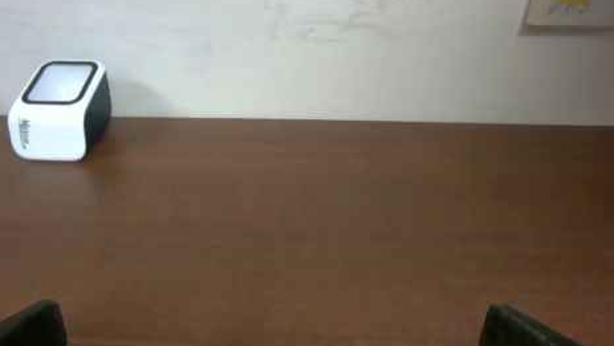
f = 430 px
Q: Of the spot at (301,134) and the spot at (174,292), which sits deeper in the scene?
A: The spot at (301,134)
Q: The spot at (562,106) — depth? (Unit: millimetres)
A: 651 millimetres
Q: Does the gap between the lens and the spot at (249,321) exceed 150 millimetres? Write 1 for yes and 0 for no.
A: 1
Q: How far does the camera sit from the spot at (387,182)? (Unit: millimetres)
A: 492 millimetres
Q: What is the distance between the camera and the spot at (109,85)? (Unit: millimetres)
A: 595 millimetres
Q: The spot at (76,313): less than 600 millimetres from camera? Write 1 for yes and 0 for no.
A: 1
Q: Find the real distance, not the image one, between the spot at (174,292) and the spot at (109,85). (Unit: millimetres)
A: 391 millimetres
